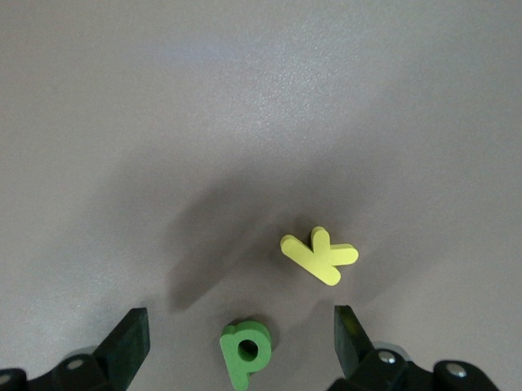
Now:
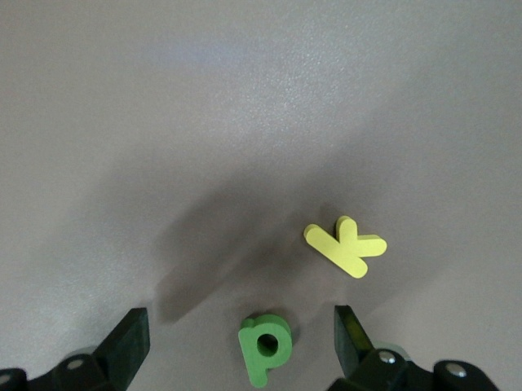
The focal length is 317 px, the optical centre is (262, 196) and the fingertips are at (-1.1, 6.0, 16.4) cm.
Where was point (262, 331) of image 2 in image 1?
[242, 337]
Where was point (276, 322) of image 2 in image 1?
[256, 328]
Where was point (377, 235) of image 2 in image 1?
[350, 244]
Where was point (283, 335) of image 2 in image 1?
[263, 340]
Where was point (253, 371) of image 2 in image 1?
[235, 375]
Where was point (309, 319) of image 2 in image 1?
[288, 325]
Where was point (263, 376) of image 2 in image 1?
[245, 380]
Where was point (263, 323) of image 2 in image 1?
[243, 330]
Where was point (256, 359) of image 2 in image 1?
[237, 364]
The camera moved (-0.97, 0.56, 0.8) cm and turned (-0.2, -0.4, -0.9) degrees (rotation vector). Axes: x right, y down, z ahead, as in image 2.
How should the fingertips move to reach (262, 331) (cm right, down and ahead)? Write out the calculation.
Same point in image 1: (242, 337)
Lens distortion: small
Corrected for the turn = (242, 337) rotated by (0.2, 0.4, 0.9) degrees = (242, 335)
Shift in x = 242 - 262 = -20 px
Pixels from centre = 242 - 262 = -20 px
Depth = (focal length * move right - pixels from centre * move ahead) / shift = (317 * (-0.97) - (-20) * 0.8) / (-20) = (-307.49 - (-16)) / (-20) = -291.49 / (-20) = 14.6 cm
Right of the camera = (x - centre x) * depth / focal length = (262 - 262) * 14.6 / 317 = 0.0 cm
Down from the camera = (y - centre y) * depth / focal length = (331 - 196) * 14.6 / 317 = 6.2 cm
From the fingertips = (right, down, depth) - fingertips = (0.0, 6.2, 14.6) - (-1.1, 6.0, 16.4) = (1.1, 0.2, -1.8) cm
Would closing now pinch that exact spot? yes
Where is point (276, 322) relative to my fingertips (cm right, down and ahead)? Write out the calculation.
Same point in image 1: (256, 328)
Lens distortion: small
Corrected for the turn = (256, 328) rotated by (0.2, 0.4, 0.9) degrees = (256, 327)
Shift in x = 256 - 276 = -20 px
Pixels from centre = 256 - 262 = -6 px
Depth = (focal length * move right - pixels from centre * move ahead) / shift = (317 * (-0.97) - (-6) * 0.8) / (-20) = (-307.49 - (-4.8)) / (-20) = -302.69 / (-20) = 15.1 cm
Right of the camera = (x - centre x) * depth / focal length = (276 - 262) * 15.1 / 317 = 0.7 cm
Down from the camera = (y - centre y) * depth / focal length = (322 - 196) * 15.1 / 317 = 6.0 cm
From the fingertips = (right, down, depth) - fingertips = (0.7, 6.0, 15.1) - (-1.1, 6.0, 16.4) = (1.8, 0.0, -1.3) cm
Would closing now pinch that exact spot? yes
